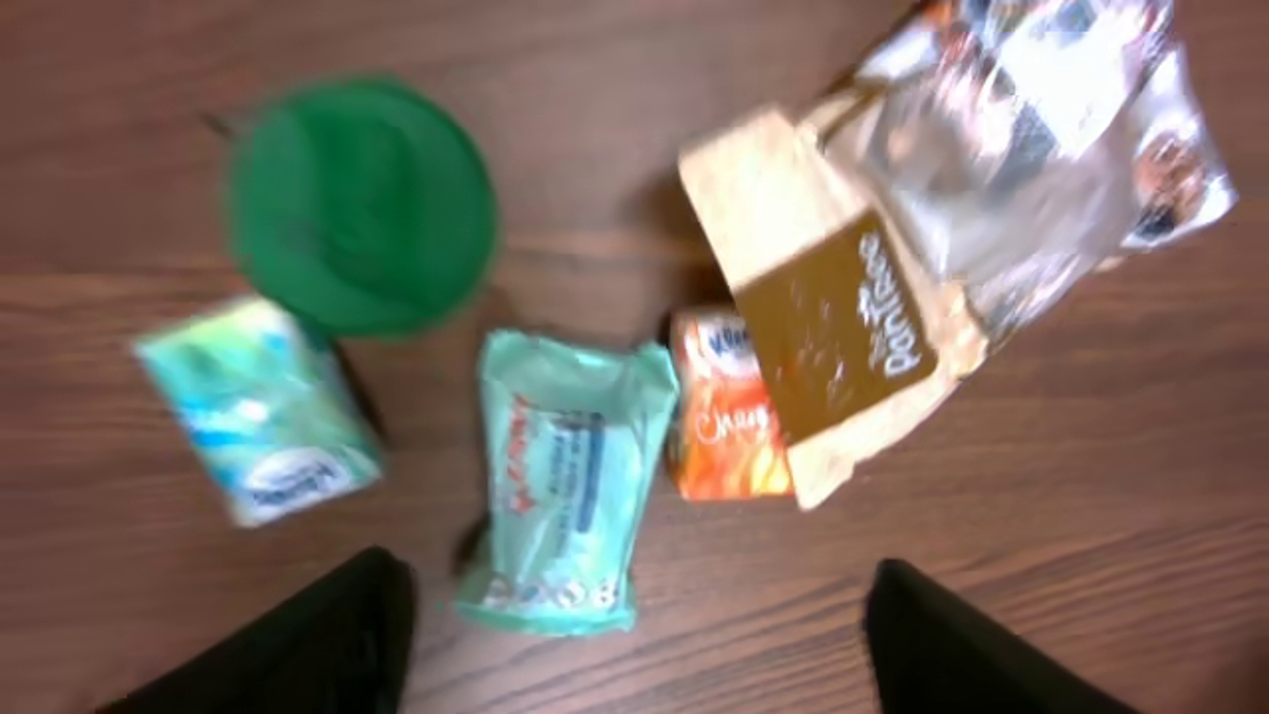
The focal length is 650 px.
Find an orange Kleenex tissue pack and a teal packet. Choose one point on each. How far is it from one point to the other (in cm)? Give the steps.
Orange Kleenex tissue pack: pixel (728, 447), depth ≈ 24.6 cm
Teal packet: pixel (579, 403), depth ≈ 23.7 cm
Offset in the image plane ≈ 5.8 cm
Depth offset = 24.6 − 23.7 = 0.9 cm
Total distance = √(offset in the image plane² + depth offset²) = √(5.8² + 0.9²) = 5.9 cm
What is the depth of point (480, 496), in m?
0.26
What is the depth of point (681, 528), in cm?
28.0
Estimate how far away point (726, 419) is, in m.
0.24
